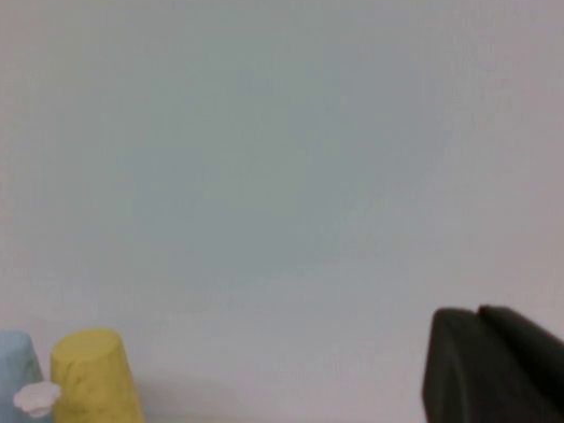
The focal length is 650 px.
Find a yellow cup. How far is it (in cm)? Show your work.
Pixel: (88, 364)
Edges: (51, 376), (131, 376)
Span in the image = 131 − 51 = 80 px
Actual span ≈ 5.3 cm
Depth = focal length × actual span / span in the image = 650 × 5.3 / 80 = 43.1 cm
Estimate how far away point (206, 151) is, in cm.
49.4
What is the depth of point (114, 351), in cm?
43.3
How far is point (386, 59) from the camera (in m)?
0.444
